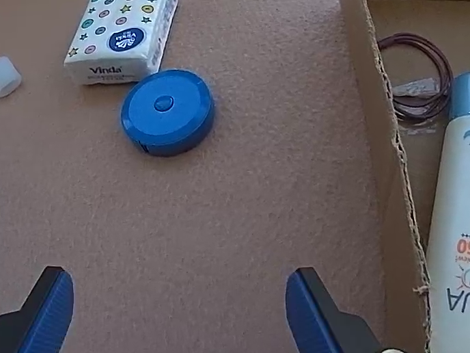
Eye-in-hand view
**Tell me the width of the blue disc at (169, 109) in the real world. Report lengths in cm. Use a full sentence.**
Edge to edge, the blue disc at (169, 109) spans 4.8 centimeters.

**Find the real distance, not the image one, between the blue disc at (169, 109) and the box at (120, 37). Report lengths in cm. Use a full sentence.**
distance from the blue disc at (169, 109) to the box at (120, 37) is roughly 5.5 centimeters

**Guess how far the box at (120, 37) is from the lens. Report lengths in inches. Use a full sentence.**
The box at (120, 37) appears at a camera distance of 9.2 inches.

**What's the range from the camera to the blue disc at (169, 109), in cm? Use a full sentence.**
The camera sees the blue disc at (169, 109) at a depth of 21.7 centimeters.

